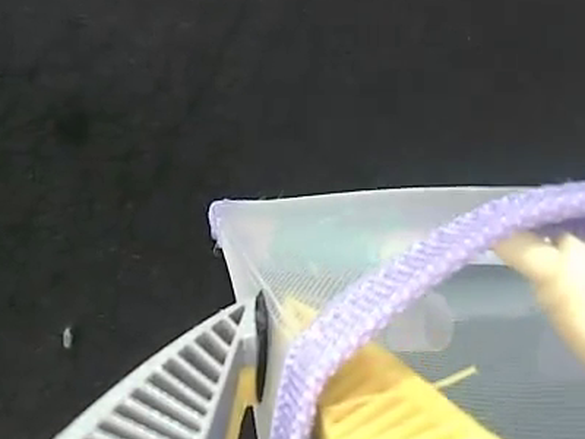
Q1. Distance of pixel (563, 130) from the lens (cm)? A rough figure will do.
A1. 34

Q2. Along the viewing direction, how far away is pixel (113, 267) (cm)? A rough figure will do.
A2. 29

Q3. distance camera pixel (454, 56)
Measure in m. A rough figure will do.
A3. 0.34

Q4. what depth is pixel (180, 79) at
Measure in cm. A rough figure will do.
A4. 31

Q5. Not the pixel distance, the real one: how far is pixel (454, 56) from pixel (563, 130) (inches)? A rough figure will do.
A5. 3

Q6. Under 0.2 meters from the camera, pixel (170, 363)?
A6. yes

